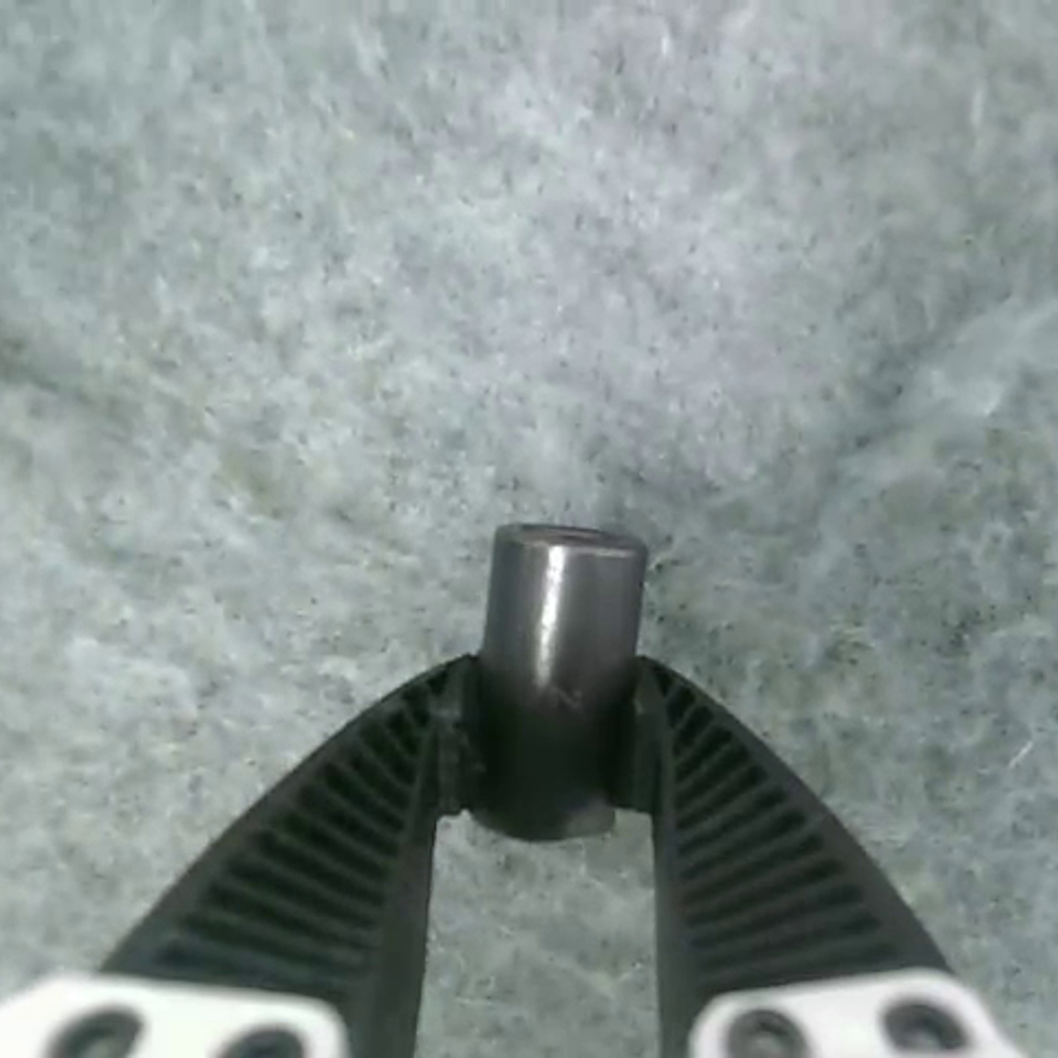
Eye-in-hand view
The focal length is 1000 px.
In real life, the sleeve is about 0.038 m long.
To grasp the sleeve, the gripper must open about 0.019 m.
